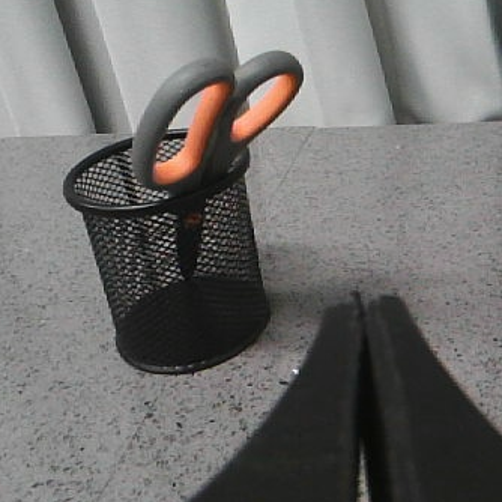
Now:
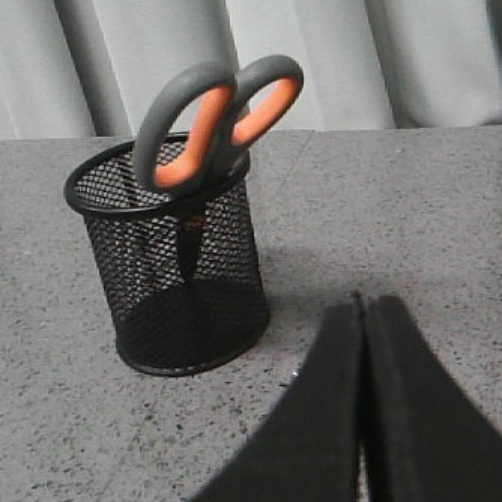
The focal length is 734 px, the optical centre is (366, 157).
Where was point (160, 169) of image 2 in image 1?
[159, 165]
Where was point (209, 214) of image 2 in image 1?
[209, 211]
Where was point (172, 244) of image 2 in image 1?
[171, 241]
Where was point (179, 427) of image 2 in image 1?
[179, 425]
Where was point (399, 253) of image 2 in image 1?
[399, 249]
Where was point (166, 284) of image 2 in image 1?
[165, 282]
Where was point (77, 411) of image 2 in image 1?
[77, 409]
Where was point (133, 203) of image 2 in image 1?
[132, 200]
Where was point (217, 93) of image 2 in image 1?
[216, 90]
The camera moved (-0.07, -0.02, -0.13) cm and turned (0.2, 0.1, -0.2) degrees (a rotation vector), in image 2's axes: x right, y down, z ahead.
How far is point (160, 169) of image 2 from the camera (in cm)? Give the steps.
In image 1: (159, 165)
Lens distortion: small
Corrected for the turn = (159, 165) rotated by (-0.2, -0.1, 0.2) degrees = (158, 167)
Parallax in x = 158 - 160 = -2 px, too small to triangulate
Estimated depth ≈ 31.5 cm
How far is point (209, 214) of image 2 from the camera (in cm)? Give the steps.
In image 1: (209, 211)
Lens distortion: small
Corrected for the turn = (209, 211) rotated by (-0.2, -0.1, 0.2) degrees = (207, 213)
Parallax in x = 207 - 209 = -2 px, too small to triangulate
Estimated depth ≈ 33.6 cm
